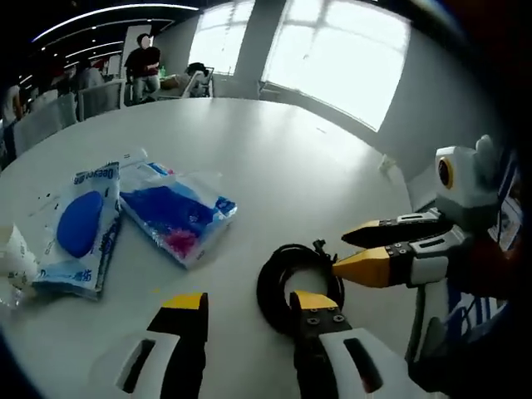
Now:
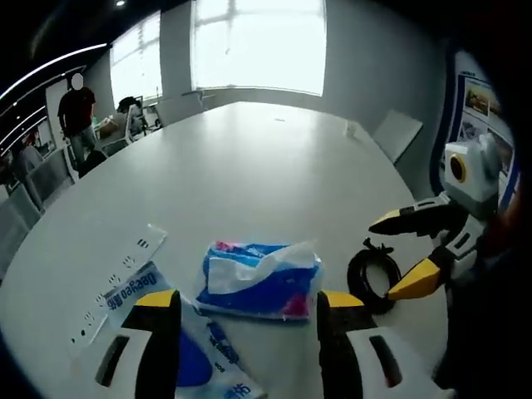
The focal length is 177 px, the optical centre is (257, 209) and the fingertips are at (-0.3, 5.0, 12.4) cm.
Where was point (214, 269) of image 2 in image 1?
[140, 171]
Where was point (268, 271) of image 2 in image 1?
[163, 183]
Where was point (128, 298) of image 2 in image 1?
[88, 179]
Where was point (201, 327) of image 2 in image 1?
[110, 217]
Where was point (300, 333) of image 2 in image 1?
[171, 277]
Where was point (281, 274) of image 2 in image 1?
[183, 203]
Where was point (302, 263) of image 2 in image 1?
[202, 199]
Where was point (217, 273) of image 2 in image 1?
[139, 175]
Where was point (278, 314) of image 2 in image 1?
[158, 237]
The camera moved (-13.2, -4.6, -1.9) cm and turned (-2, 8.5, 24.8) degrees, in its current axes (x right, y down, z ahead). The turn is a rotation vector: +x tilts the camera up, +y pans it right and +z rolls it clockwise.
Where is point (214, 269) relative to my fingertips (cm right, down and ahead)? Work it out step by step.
Same point in image 1: (140, 171)
Lens distortion: too large to triangulate
Depth by eye ≈ 17.6 cm
Right of the camera ≈ -4.6 cm
Down from the camera ≈ 6.3 cm
Offset = (right, down, depth) − fingertips = (-4.6, 6.3, 17.6) − (-0.3, 5.0, 12.4) = (-4.3, 1.3, 5.2) cm
Between the fingers? no
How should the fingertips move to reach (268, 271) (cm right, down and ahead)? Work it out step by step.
Same point in image 1: (163, 183)
Lens distortion: too large to triangulate
Depth by eye ≈ 17.2 cm
Right of the camera ≈ 1.0 cm
Down from the camera ≈ 6.3 cm
Offset = (right, down, depth) − fingertips = (1.0, 6.3, 17.2) − (-0.3, 5.0, 12.4) = (1.3, 1.3, 4.8) cm
Between the fingers? no
